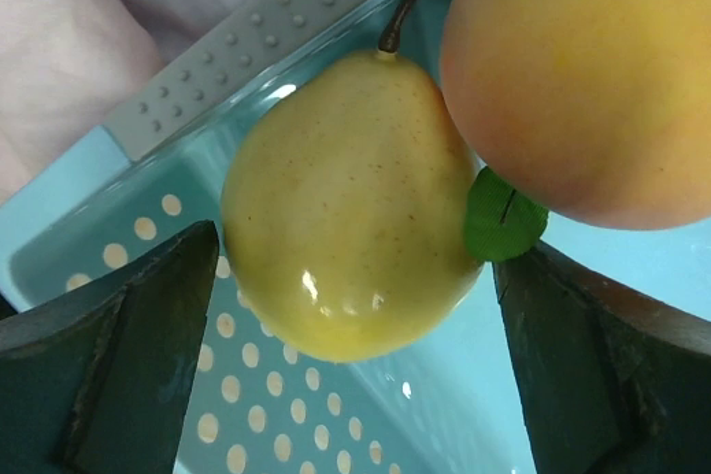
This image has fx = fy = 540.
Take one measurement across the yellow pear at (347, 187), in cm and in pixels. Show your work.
Physical size ~ 6.8 cm
Opposite edges: (318, 75), (390, 352)
Apparent size = sqrt((390 - 318)**2 + (352 - 75)**2) = 286 px
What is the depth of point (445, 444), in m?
0.239
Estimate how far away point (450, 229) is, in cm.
11.9
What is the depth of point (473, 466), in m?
0.241
